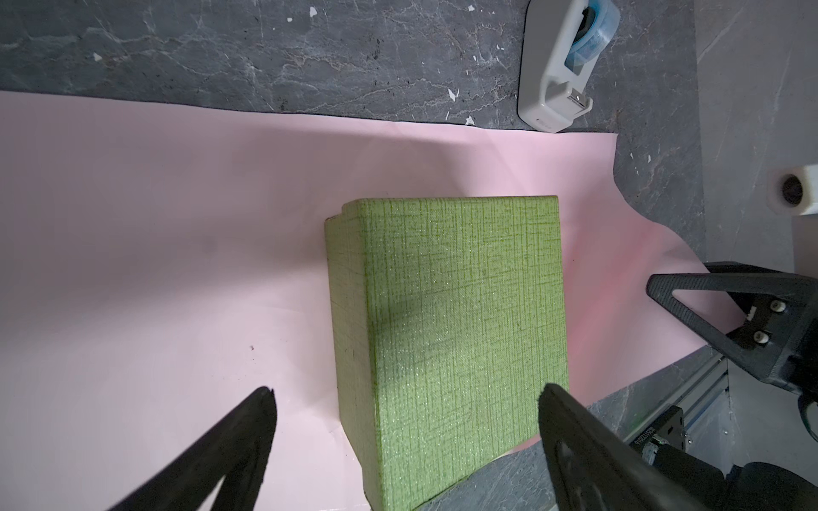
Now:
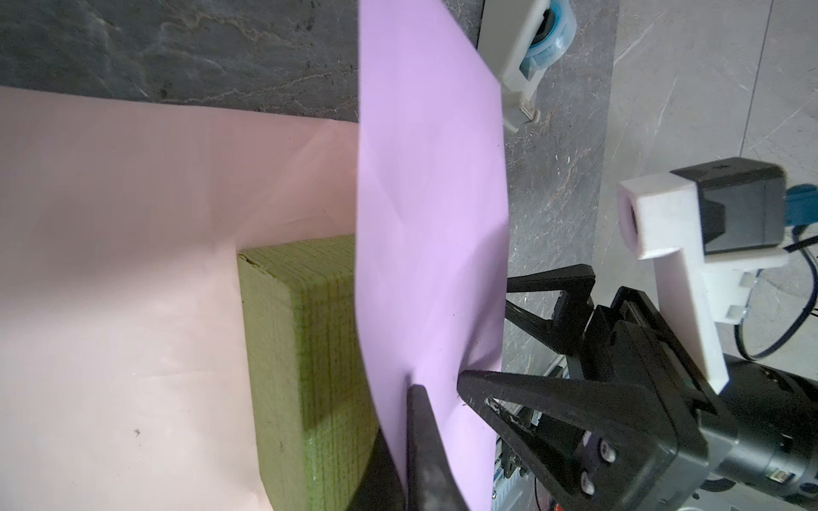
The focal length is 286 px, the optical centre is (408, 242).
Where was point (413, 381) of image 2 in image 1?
moved
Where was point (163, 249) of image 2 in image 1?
[276, 212]
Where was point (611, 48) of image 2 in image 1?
[690, 42]
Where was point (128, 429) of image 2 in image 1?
[248, 344]
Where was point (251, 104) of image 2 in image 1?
[335, 112]
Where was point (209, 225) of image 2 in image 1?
[305, 198]
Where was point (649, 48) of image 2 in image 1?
[743, 33]
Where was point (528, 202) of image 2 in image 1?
[600, 201]
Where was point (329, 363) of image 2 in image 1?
[384, 267]
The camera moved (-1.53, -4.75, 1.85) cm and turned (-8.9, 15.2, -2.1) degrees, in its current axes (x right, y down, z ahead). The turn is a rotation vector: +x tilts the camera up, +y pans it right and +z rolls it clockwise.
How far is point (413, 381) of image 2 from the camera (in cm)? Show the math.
Same point in image 1: it moved, so can't triangulate
Estimated depth ≈ 9.9 cm
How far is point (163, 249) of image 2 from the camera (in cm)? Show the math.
Same point in image 1: (276, 212)
Lens distortion: small
With the camera's turn undone = (276, 212) rotated by (8.9, -15.2, 2.1) degrees = (163, 148)
Disparity in y = 148 - 249 = -101 px
Pixels from centre = 148 - 242 = -94 px
Depth = (focal length × move down - pixels from centre × move ahead) / disparity = (286 × (-4.75) - (-94) × 1.85) / (-101) = (-1358.5 - (-173.9)) / (-101) = -1184.6 / (-101) = 11.7 cm
